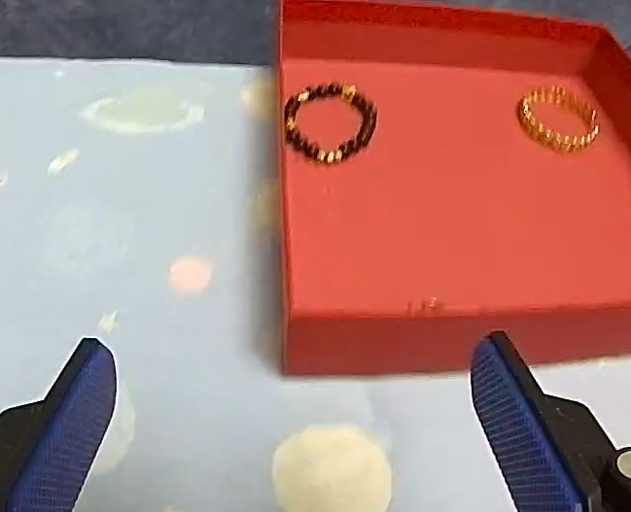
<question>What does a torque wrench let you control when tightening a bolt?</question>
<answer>The turning force applied</answer>
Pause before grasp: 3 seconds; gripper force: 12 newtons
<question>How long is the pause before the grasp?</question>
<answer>The pause before the grasp is 3 seconds.</answer>
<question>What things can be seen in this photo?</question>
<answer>Open box, two bracelets, printed cloth, gripper fingers</answer>
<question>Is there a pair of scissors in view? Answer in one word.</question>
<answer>No</answer>
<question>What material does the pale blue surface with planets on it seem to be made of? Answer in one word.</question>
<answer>Fabric</answer>
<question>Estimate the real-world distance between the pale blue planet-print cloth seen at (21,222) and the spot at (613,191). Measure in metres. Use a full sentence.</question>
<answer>Measured in 3D, the distance from the pale blue planet-print cloth seen at (21,222) to the spot at (613,191) is 0.338 m.</answer>
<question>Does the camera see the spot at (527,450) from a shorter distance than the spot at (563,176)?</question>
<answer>yes</answer>
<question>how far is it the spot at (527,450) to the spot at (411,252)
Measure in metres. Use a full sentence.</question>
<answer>The spot at (411,252) lies at a distance from the spot at (527,450) of about 0.205 m.</answer>
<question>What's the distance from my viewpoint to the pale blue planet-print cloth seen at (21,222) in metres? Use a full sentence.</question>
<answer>The pale blue planet-print cloth seen at (21,222) lies at roughly 0.285 m from the camera.</answer>
